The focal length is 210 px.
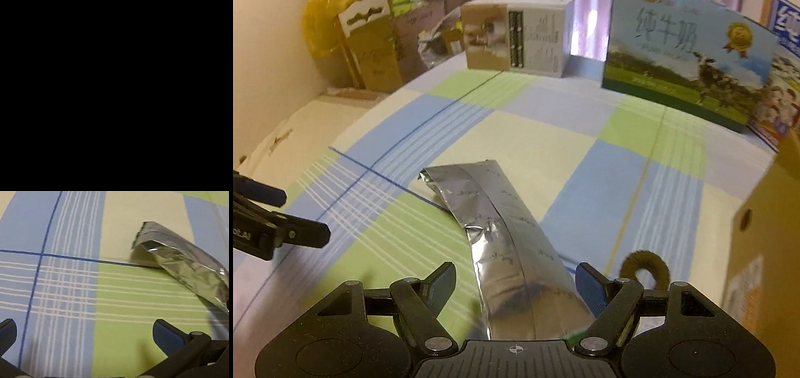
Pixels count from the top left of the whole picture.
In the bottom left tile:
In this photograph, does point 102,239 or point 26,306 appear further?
point 102,239

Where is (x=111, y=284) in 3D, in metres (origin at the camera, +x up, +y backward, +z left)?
(0.000, -0.246, 0.004)

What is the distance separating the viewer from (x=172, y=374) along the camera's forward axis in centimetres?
6.9

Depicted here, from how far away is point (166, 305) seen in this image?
9.74 inches

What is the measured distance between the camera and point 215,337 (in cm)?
24.0

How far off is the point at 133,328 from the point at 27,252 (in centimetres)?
15.6

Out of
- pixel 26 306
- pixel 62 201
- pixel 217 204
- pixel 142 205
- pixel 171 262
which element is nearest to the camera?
pixel 26 306

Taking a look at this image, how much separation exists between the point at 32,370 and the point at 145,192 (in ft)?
1.050

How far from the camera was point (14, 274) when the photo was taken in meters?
0.226

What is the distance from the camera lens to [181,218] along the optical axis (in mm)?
327

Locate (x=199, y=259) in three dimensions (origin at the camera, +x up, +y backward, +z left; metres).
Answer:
(0.026, -0.221, -0.096)

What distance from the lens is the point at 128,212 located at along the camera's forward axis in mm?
308

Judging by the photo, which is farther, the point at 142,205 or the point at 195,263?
the point at 142,205

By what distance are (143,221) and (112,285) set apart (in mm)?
122

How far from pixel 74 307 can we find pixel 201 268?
14.7cm

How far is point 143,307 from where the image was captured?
0.788ft

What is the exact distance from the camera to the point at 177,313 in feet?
0.804
